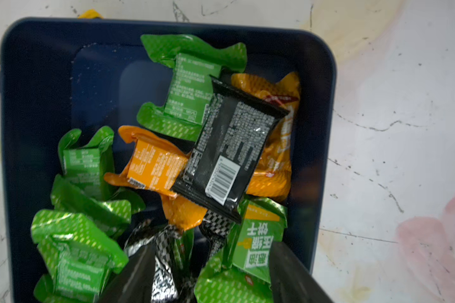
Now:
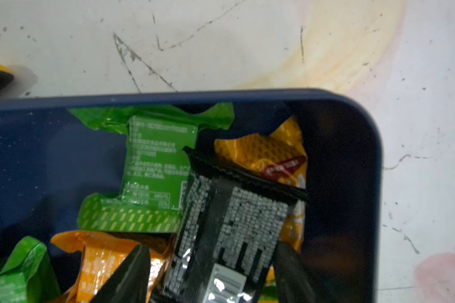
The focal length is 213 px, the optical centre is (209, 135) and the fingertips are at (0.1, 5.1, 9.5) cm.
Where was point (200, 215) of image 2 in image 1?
[214, 120]
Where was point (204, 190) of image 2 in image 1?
[218, 102]
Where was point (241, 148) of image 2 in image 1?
[249, 81]
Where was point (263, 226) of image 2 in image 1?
[256, 130]
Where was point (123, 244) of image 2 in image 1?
[161, 142]
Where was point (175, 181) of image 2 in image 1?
[201, 103]
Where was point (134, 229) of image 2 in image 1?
[170, 134]
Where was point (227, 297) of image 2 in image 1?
[225, 179]
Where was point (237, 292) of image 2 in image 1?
[233, 177]
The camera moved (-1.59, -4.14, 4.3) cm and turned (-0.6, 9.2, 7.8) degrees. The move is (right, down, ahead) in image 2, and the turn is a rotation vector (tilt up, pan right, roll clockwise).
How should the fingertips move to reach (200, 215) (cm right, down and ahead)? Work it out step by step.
Match in image 1: (214, 120)
Lens distortion: small
With the camera's turn undone = (214, 120) rotated by (0.6, -9.2, -7.8) degrees = (177, 119)
Shift in y = 119 - 215 = -96 px
Pixels from centre = 119 - 135 = -16 px
Depth = (focal length * move down - pixels from centre * move ahead) / shift = (213 * (-4.14) - (-16) * 4.3) / (-96) = (-881.82 - (-68.8)) / (-96) = -813.02 / (-96) = 8.5 cm
Right of the camera ~ -0.3 cm
Down from the camera ~ 3.0 cm
Offset = (right, down, depth) - fingertips = (-0.3, 3.0, 8.5) - (0.1, 5.1, 9.5) = (-0.4, -2.1, -1.0) cm
Between the fingers? no
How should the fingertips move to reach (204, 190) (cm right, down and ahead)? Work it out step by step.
Match in image 1: (218, 102)
Lens distortion: small, but non-square pixels can throw off triangulation
Depth by eye ~ 9.0 cm
Right of the camera = (x - centre x) * depth / focal length = (204 - 209) * 9.0 / 213 = -0.2 cm
Down from the camera = (y - centre y) * depth / focal length = (190 - 135) * 9.0 / 213 = 2.3 cm
Offset = (right, down, depth) - fingertips = (-0.2, 2.3, 9.0) - (0.1, 5.1, 9.5) = (-0.3, -2.8, -0.5) cm
Between the fingers? no
